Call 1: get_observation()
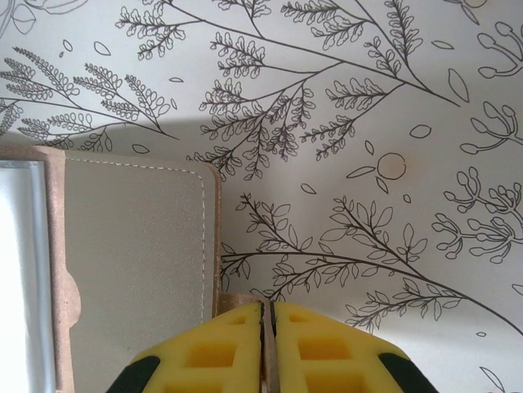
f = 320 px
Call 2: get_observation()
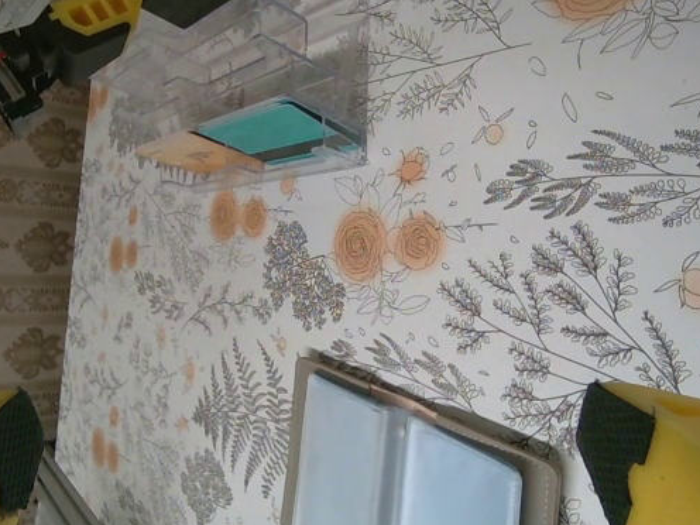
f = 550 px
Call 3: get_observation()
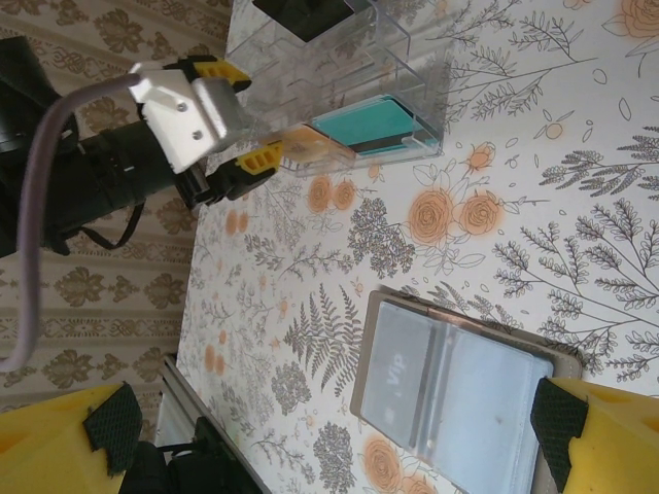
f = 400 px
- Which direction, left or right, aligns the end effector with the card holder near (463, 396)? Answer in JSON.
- {"value": "right"}
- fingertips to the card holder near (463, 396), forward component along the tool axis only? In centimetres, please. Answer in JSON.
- {"value_cm": 12}
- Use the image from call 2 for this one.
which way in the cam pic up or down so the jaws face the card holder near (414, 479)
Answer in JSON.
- {"value": "down"}
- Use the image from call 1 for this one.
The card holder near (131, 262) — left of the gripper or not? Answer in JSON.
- {"value": true}
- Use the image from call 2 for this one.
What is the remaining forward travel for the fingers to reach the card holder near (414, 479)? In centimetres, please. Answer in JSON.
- {"value_cm": 11}
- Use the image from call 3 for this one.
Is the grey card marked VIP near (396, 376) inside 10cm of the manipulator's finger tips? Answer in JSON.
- {"value": false}
